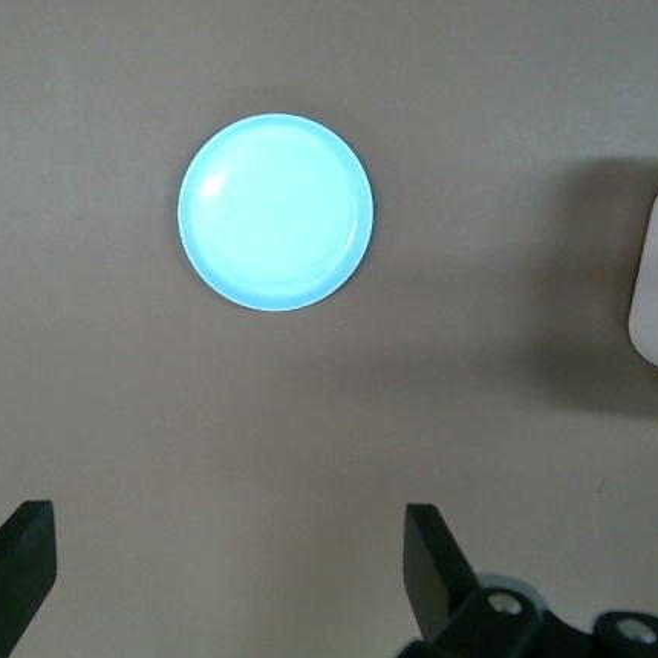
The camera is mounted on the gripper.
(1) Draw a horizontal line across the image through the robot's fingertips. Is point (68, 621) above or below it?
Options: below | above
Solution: below
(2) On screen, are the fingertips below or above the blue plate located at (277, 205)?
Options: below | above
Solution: below
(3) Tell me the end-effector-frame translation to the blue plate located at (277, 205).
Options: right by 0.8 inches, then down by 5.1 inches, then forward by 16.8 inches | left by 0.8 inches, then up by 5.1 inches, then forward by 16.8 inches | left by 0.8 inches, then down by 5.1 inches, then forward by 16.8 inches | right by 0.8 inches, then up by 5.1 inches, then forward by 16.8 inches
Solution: right by 0.8 inches, then up by 5.1 inches, then forward by 16.8 inches
